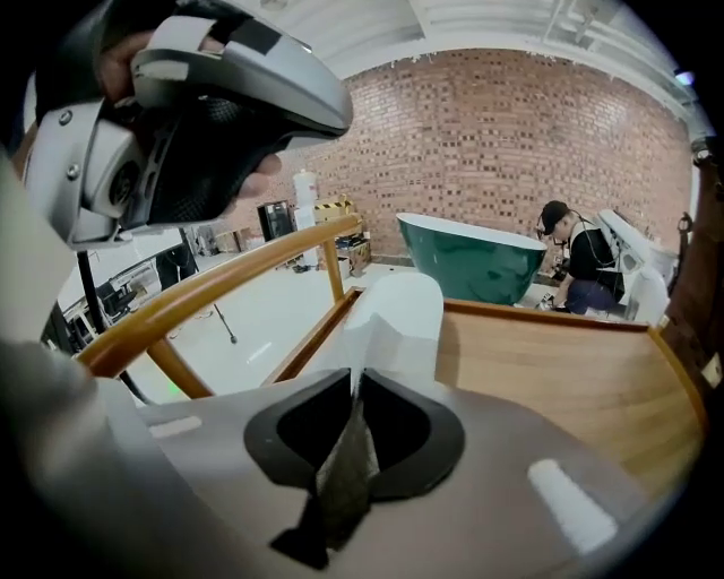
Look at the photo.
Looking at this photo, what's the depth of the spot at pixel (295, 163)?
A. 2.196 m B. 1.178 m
A

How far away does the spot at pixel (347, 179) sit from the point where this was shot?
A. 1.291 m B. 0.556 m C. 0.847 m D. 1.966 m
D

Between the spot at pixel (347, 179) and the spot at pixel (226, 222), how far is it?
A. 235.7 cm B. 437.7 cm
B

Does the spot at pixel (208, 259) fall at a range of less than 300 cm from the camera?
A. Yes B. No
B

